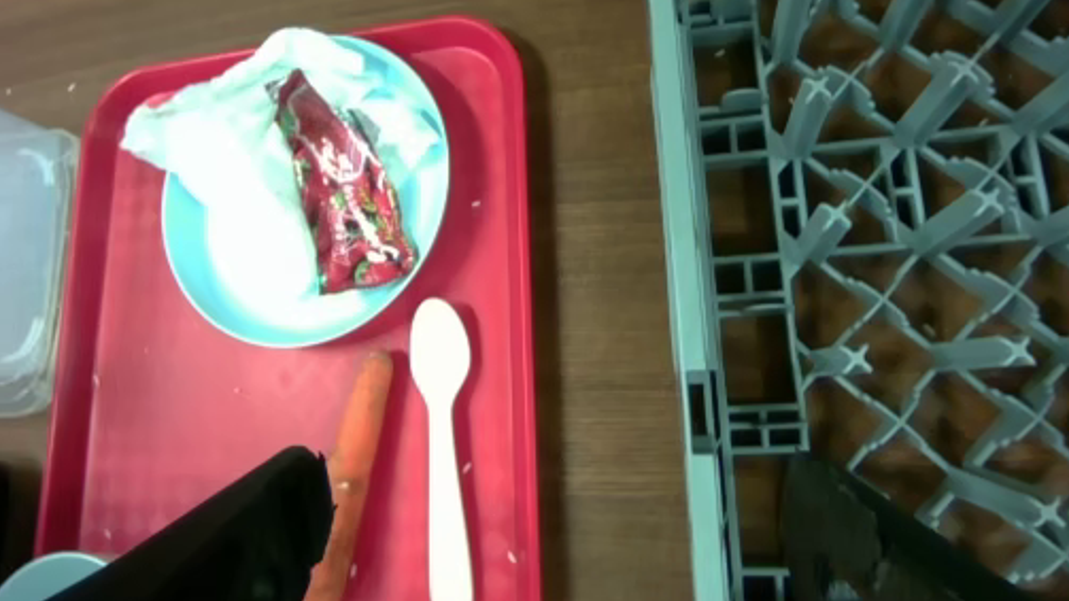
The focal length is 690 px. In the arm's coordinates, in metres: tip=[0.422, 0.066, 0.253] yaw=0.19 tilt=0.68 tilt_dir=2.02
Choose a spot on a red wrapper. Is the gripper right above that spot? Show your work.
Red wrapper: at (341, 177)
Where the gripper would land: (656, 416)
Offset right in the picture: about -0.172 m
Offset up in the picture: about 0.128 m
Picture right, in the arm's axes = (cos(yaw), sin(yaw)) = (cos(0.19), sin(0.19)) = (0.982, 0.189)
Picture up, in the arm's axes = (-sin(yaw), cos(yaw)) = (-0.189, 0.982)
Move = offset right * picture right + offset up * picture up = -0.172 * (0.982, 0.189) + 0.128 * (-0.189, 0.982) = (-0.193, 0.093) m
Goal = tip + move = (0.422, 0.066) + (-0.193, 0.093) = (0.229, 0.159) m
Distance to move = sqrt((-0.193)^2 + 0.093^2) = 0.214 m
Lined up (within 0.02 m)? 0.214 >= 0.02, so no
